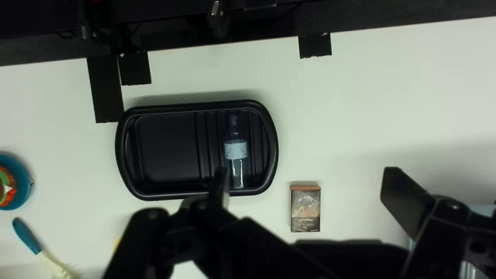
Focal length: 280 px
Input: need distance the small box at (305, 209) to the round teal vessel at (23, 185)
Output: Just about 476 mm.
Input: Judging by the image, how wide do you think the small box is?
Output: I'd say 49 mm.
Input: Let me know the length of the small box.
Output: I'd guess 81 mm.
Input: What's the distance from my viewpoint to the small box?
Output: About 473 mm.
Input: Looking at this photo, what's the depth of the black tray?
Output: It's 476 mm away.
